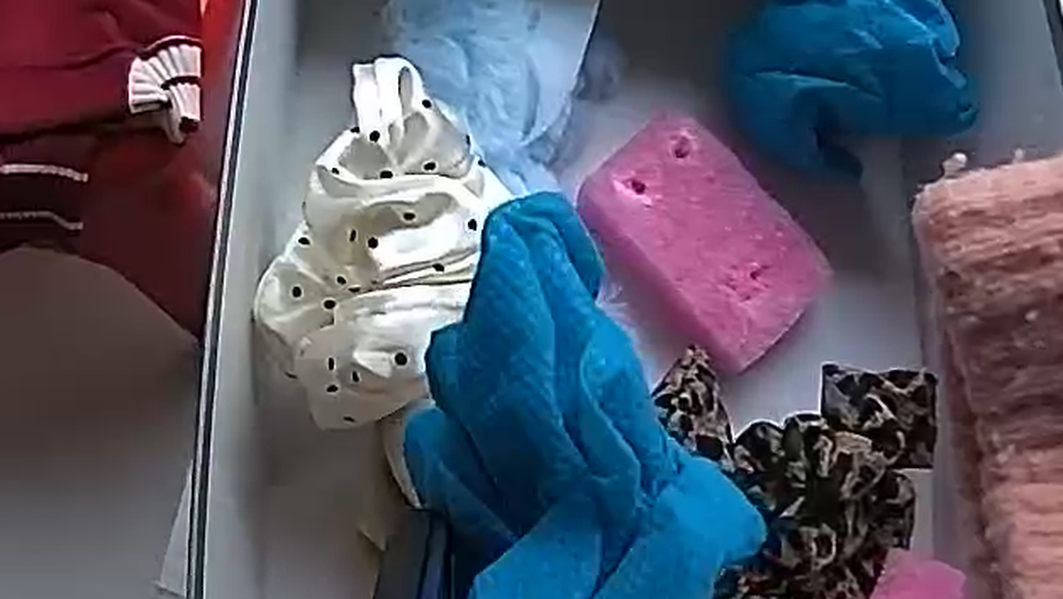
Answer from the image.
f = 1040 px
Question: If the pink sponge is your reference, is the blue cloth seen at column 555, row 581 up or down in this image?
Answer: down

Question: If the gripper picked up the blue cloth seen at column 555, row 581, would it bring it closer to the camera or farther from the camera to place it at the pink sponge?
Answer: farther

Question: Does the pink sponge need to be pushed right or left to be horizontally centred in the photo?
Answer: left

